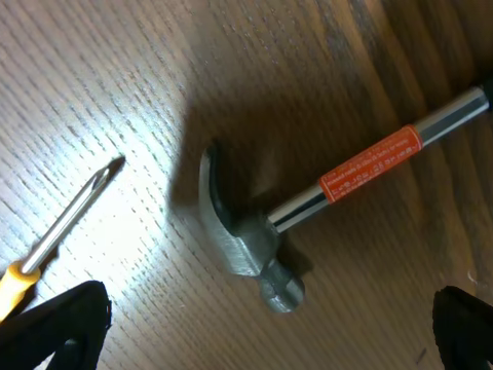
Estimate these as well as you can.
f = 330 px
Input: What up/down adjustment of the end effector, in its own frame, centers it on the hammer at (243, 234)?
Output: Up by 0.9 centimetres
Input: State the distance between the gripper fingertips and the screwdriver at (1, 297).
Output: 9.8 centimetres
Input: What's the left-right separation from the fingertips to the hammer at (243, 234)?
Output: Left by 0.9 centimetres
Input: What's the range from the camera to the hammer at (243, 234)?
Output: 11.1 centimetres
